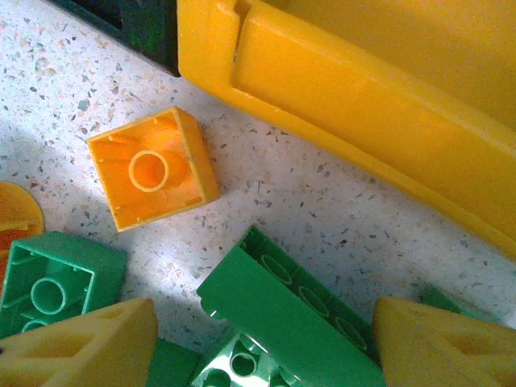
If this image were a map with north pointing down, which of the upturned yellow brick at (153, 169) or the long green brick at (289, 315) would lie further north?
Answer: the long green brick
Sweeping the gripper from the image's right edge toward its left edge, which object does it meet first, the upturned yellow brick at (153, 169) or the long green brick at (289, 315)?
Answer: the long green brick
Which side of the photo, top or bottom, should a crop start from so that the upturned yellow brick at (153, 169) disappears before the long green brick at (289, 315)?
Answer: top
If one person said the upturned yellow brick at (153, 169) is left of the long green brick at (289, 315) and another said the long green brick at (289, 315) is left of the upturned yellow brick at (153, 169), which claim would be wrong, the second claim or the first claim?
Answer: the second claim
